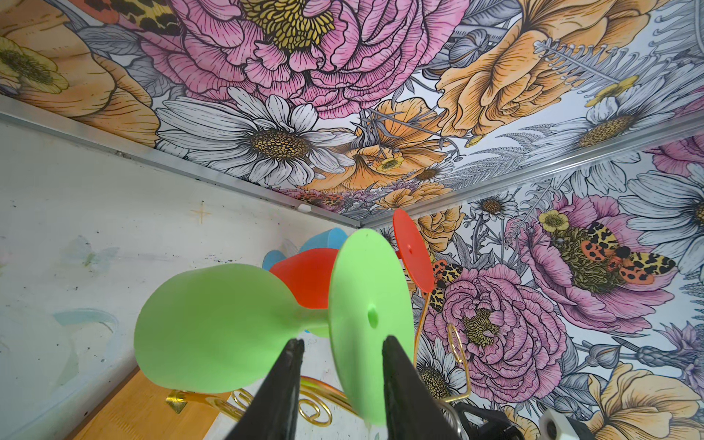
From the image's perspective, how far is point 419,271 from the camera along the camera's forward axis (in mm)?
217

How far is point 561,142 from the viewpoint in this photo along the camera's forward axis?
0.605 meters

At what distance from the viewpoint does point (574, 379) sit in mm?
605

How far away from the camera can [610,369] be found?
0.577m

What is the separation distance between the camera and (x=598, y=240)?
24.57 inches

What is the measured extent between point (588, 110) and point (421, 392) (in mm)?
679

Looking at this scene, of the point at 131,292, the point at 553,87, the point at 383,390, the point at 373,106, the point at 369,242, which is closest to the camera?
the point at 383,390

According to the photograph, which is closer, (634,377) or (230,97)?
(230,97)

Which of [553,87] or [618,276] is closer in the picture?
[553,87]

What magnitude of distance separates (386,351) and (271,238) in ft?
1.563

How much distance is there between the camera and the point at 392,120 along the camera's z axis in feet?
1.417

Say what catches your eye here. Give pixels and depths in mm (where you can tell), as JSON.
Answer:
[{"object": "foot disc", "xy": [369, 304], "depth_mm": 110}, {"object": "green wine glass", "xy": [213, 327]}]

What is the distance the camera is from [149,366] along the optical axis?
0.161 metres

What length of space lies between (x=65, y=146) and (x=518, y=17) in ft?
1.846

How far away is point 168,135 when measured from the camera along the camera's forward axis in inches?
14.91

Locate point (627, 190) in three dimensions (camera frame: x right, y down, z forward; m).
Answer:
(0.704, -0.050, 0.613)

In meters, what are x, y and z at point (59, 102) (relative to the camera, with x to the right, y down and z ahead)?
(-0.344, -0.124, 0.300)

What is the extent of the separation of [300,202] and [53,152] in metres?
0.448
